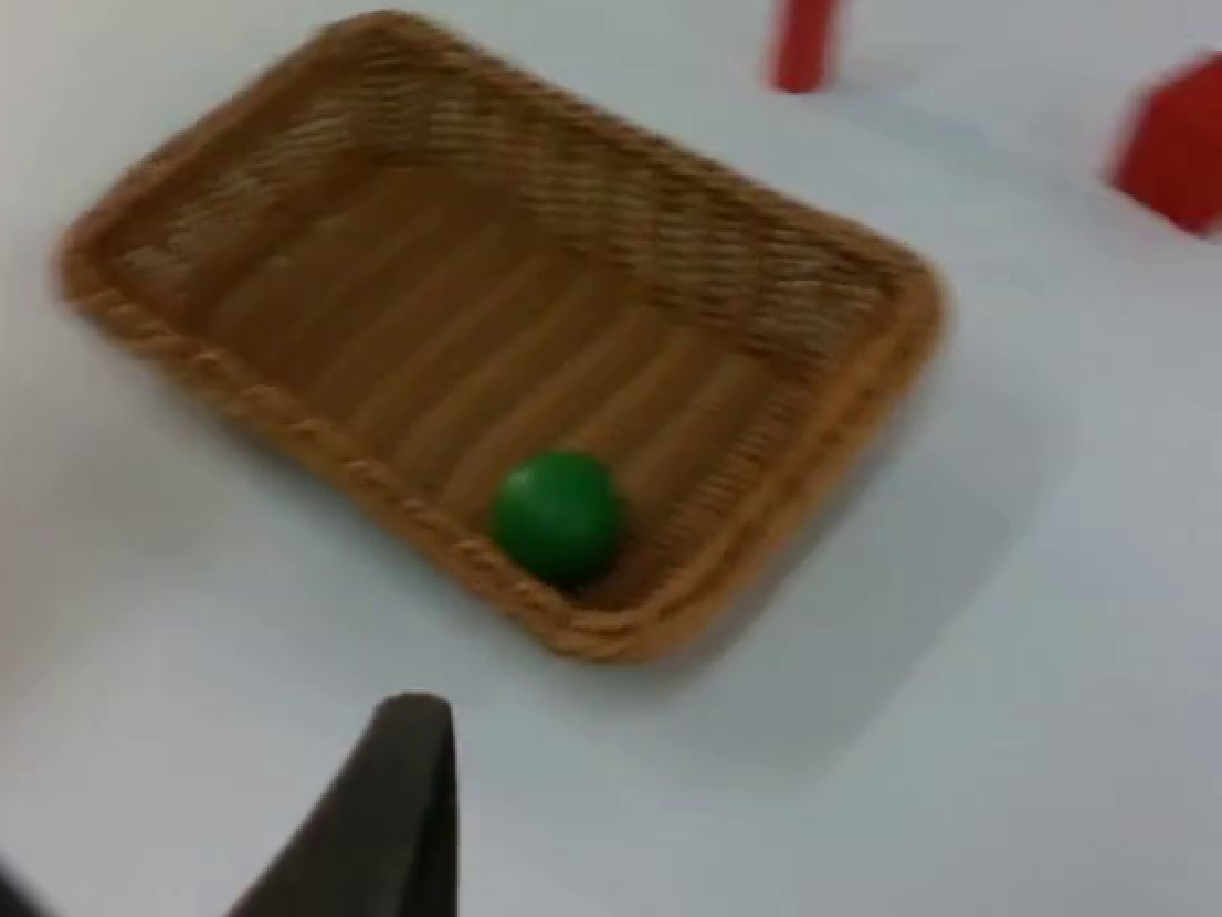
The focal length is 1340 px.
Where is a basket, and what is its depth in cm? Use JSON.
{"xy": [387, 32], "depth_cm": 57.9}
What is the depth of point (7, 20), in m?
0.72
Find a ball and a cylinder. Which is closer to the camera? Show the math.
Ball: pixel (557, 511), depth ≈ 44.3 cm
Cylinder: pixel (807, 18), depth ≈ 61.0 cm
Depths: 44.3 < 61.0
Closer to the camera: ball
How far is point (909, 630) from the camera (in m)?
0.45
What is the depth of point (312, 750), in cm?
43.1
